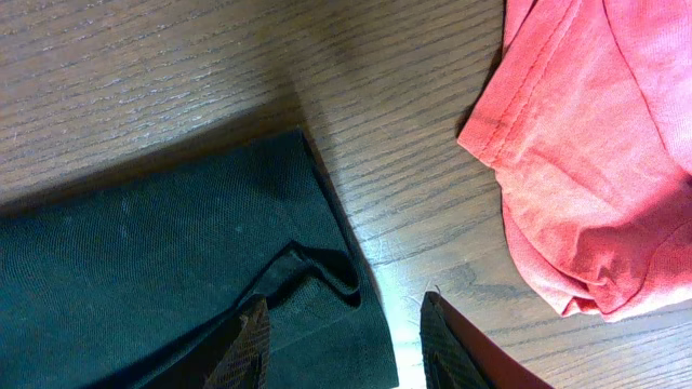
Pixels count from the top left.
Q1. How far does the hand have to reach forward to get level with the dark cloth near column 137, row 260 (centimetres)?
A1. 5.7

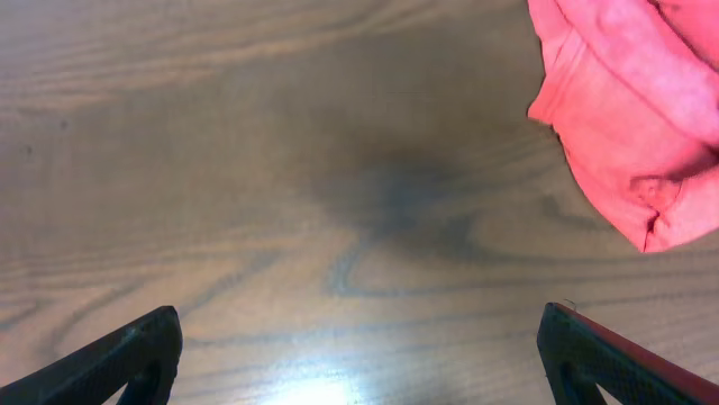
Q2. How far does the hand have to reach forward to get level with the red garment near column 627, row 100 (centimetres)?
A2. 22.4

